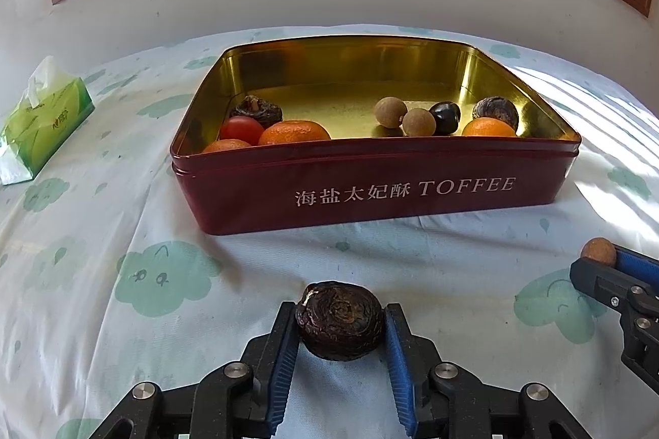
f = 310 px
> What's the minimum gripper opening that fits around the dark fruit seen at (339, 318)?
For the dark fruit seen at (339, 318), the width is 0.032 m.
> Camera-to-dark fruit seen at (339, 318) range?
The distance between the lens and the dark fruit seen at (339, 318) is 0.107 m.
> what depth is the tomato seen at (243, 129) at
The distance from the camera to the tomato seen at (243, 129) is 0.177 m.
